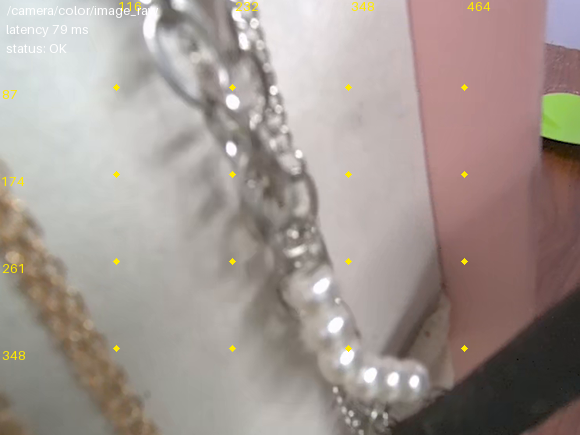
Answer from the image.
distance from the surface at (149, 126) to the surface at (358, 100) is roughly 42 mm
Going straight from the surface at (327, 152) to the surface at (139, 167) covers 36 mm.
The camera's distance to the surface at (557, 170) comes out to 355 mm.
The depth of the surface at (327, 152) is 90 mm.
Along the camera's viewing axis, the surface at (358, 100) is 95 mm out.
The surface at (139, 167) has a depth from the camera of 65 mm.
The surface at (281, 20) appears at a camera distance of 76 mm.
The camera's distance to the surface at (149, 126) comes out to 65 mm.
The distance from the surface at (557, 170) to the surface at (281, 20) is 334 mm.
